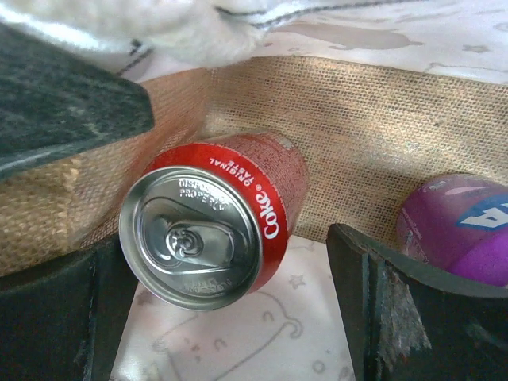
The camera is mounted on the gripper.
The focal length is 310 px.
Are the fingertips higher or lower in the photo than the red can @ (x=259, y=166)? lower
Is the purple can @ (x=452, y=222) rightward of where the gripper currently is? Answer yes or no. yes
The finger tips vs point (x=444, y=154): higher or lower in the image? lower
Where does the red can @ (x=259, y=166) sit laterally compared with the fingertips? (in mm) right by 10 millimetres
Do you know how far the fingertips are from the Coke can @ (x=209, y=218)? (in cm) about 4.3 centimetres
